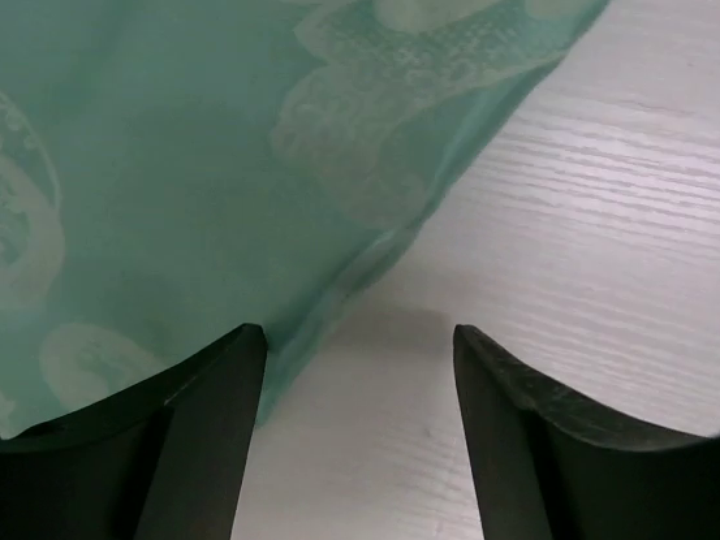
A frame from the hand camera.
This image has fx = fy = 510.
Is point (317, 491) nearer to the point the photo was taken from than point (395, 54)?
No
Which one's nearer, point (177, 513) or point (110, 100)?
point (177, 513)
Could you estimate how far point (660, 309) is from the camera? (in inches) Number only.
5.7
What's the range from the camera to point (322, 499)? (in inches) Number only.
6.6
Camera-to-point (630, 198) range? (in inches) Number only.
5.6
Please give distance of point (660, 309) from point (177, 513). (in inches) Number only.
5.4
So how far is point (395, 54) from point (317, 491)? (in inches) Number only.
5.4
